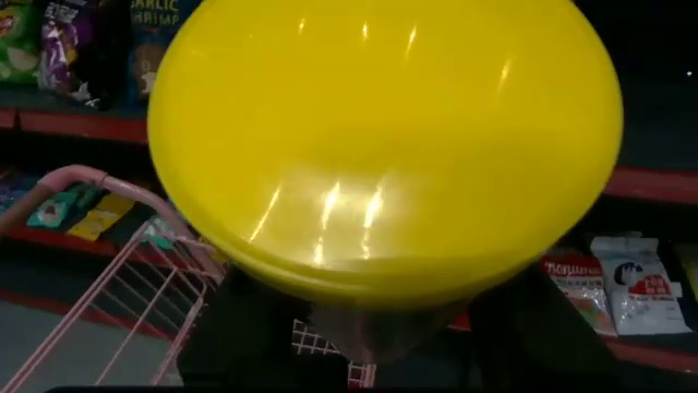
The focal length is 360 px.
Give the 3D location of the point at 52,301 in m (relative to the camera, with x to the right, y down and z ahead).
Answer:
(-1.209, 0.396, 1.435)

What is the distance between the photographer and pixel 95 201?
45.26 inches

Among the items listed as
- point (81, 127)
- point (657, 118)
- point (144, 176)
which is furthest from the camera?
point (144, 176)

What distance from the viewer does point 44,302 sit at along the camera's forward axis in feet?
4.724

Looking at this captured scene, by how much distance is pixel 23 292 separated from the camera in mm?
1480

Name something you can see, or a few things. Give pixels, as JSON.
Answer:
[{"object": "yellow-lidded can", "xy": [382, 142]}]

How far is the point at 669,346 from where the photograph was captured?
713 millimetres

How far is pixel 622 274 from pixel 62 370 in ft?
5.945

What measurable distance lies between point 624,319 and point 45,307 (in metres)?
1.956

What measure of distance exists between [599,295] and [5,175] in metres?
1.814

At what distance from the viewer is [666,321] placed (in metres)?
0.727

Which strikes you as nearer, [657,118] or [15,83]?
[657,118]

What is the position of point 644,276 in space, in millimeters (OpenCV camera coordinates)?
(642, 158, 773)

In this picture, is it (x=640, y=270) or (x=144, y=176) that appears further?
(x=144, y=176)

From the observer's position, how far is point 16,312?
1485 millimetres

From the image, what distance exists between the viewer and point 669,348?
2.332ft

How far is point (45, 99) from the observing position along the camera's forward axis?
810 mm

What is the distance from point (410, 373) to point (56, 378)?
1.312 m
